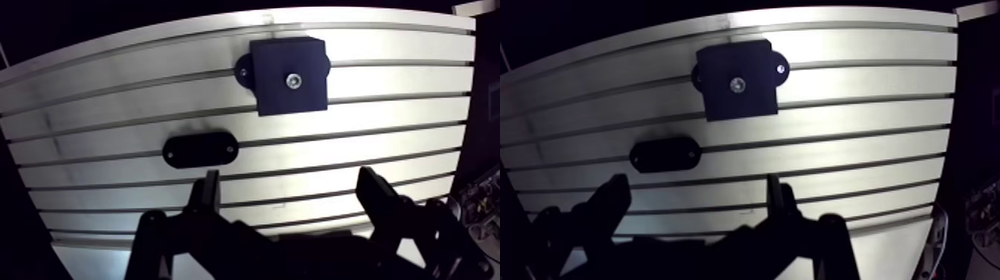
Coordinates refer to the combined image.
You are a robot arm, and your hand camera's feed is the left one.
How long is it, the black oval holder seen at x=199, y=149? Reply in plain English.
Roughly 10.5 cm at its longest.
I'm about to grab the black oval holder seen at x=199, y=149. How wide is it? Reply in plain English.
4.6 cm
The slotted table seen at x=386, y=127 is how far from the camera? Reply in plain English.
The slotted table seen at x=386, y=127 sits about 37.4 cm away.
